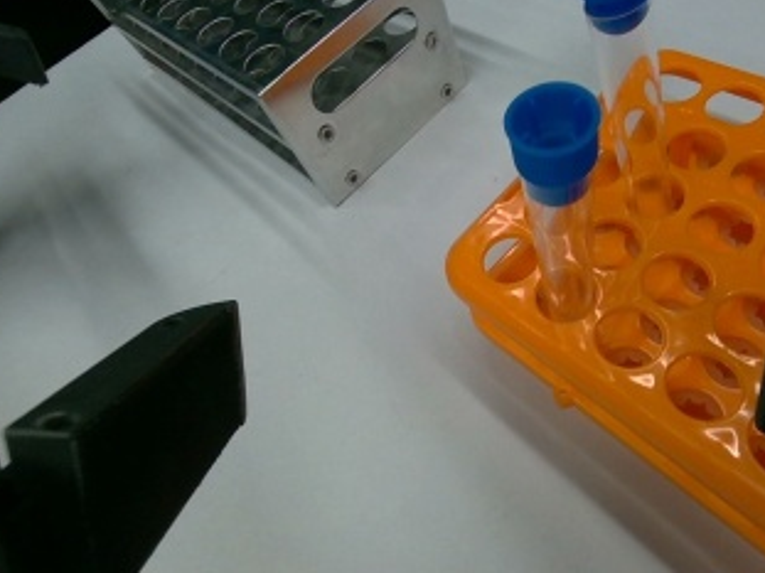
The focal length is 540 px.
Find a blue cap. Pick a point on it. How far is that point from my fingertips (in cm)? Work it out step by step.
Where the fingertips would meet: pixel (487, 309), depth ≈ 11.2 cm
Blue cap: pixel (552, 119), depth ≈ 9.2 cm
Ahead = object depth − fingertip depth = 9.2 − 11.2 = -2.0 cm
Right of the fingertips ≈ 1.0 cm
Down from the fingertips ≈ -3.4 cm
Total distance = √(ahead² + right² + down²) = √((-2.0)² + 1.0² + (-3.4)²) = 4.1 cm
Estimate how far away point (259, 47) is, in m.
0.231
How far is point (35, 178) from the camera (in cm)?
36.9
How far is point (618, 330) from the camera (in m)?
0.152
